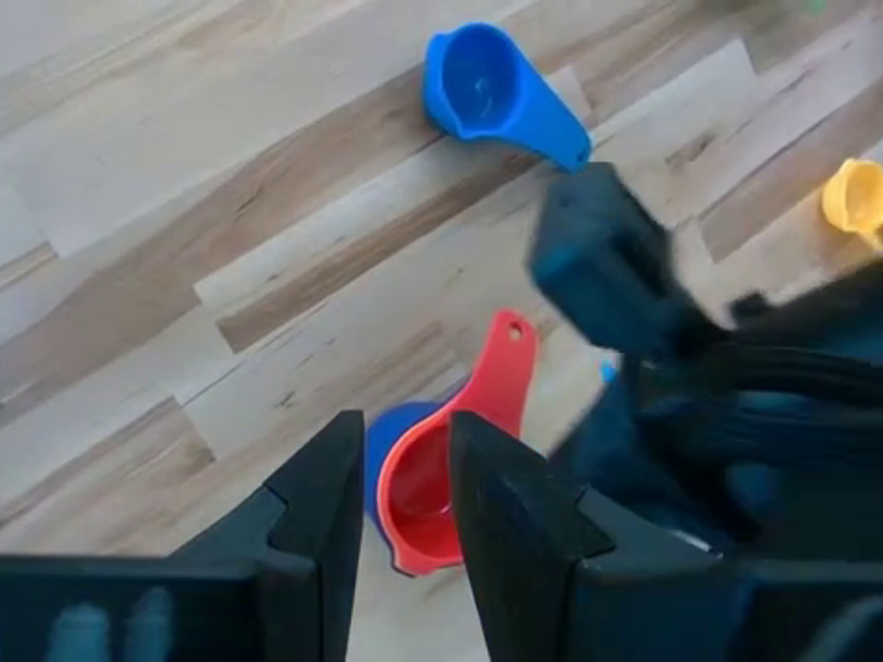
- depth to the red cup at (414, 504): 12.7 inches
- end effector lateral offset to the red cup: right 0.8 inches
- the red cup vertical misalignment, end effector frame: down 5.6 inches
